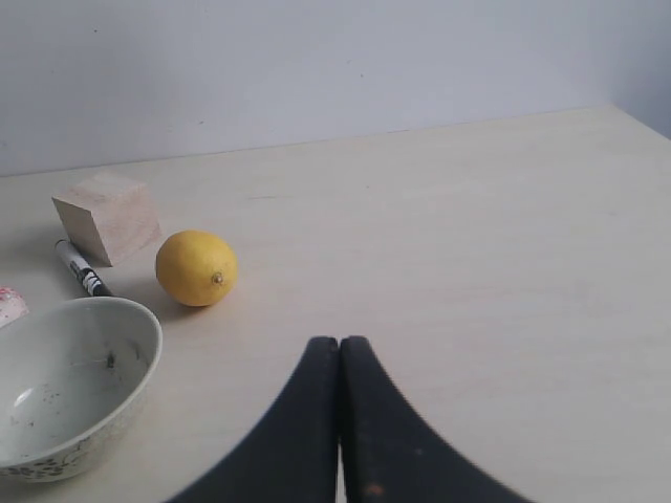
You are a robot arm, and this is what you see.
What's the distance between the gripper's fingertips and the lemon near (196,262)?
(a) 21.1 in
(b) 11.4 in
b
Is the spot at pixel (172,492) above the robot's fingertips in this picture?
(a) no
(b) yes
a
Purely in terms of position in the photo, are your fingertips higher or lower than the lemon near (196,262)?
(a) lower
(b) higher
a
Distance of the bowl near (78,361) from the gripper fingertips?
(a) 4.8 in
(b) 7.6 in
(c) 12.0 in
c
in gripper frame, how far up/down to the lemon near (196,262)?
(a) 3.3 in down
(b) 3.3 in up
a
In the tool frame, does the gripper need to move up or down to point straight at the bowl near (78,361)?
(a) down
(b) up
a
